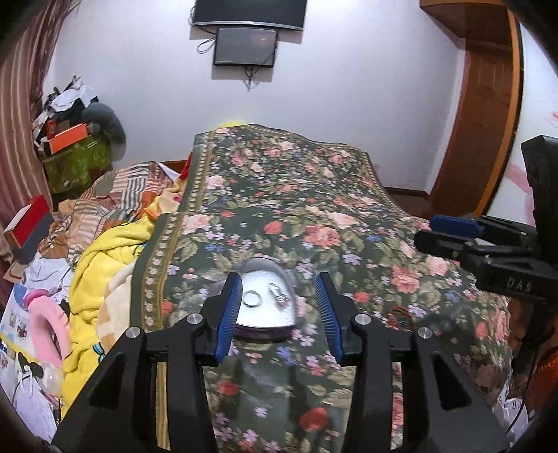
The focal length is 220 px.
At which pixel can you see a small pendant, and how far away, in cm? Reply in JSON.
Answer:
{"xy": [279, 296], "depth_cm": 22.8}

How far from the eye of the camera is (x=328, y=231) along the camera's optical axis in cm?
34.1

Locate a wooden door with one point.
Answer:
[485,115]

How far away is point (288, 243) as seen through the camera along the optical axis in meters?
0.314

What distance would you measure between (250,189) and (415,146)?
1922mm

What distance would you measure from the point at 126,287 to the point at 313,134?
1.583 metres

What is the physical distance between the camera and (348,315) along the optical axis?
0.079 metres

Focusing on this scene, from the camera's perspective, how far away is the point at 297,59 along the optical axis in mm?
1147

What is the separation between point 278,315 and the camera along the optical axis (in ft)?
0.690

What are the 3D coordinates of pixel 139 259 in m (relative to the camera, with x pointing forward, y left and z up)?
(0.269, 0.210, -0.052)

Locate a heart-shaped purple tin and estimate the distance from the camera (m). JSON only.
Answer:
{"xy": [267, 329], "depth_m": 0.193}

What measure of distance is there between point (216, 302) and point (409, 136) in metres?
2.169

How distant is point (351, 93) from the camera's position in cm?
134.9

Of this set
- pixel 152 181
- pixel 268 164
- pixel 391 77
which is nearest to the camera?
pixel 268 164

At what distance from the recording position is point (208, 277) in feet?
0.851

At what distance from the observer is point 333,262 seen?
0.296 m

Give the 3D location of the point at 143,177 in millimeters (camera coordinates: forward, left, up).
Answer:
(819, 622, 213)

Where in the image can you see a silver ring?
(253, 299)

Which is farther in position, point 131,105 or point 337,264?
point 131,105

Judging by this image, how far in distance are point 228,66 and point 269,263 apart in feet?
4.676

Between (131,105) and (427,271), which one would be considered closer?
(427,271)
